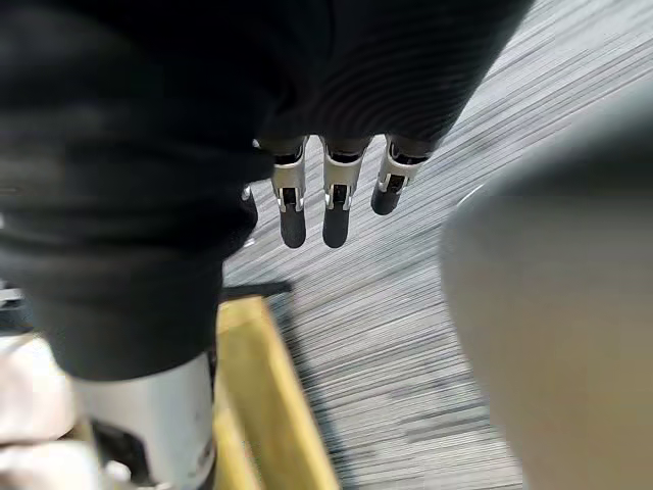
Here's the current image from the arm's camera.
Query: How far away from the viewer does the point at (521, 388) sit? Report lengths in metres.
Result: 0.145
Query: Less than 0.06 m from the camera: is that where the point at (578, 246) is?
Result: No
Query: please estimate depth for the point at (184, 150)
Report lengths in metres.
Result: 0.040
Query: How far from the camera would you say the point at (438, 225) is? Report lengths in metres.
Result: 0.544
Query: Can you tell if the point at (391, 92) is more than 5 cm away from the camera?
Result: Yes
